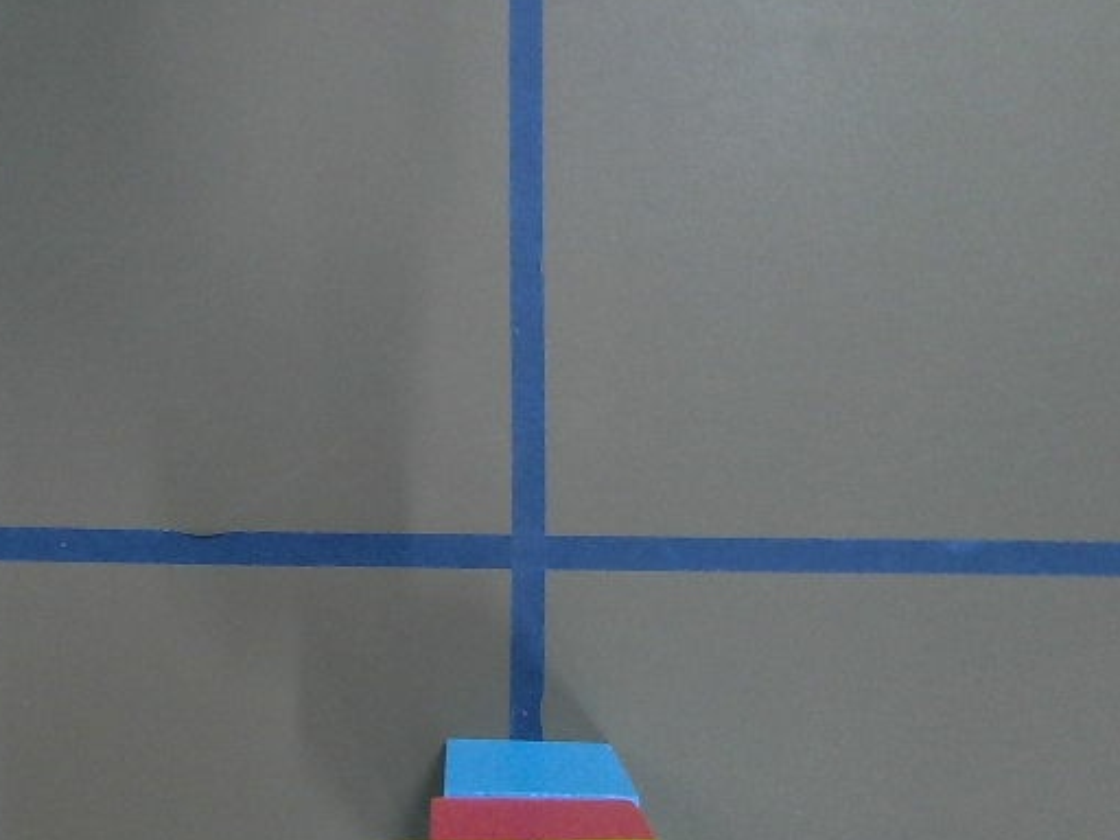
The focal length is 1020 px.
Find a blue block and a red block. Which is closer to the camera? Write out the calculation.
Blue block: at (484, 766), depth ≈ 27.0 cm
Red block: at (480, 821), depth ≈ 23.2 cm
Depths: 23.2 < 27.0
Answer: red block
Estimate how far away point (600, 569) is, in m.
0.296
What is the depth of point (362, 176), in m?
0.301
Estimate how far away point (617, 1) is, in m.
0.301
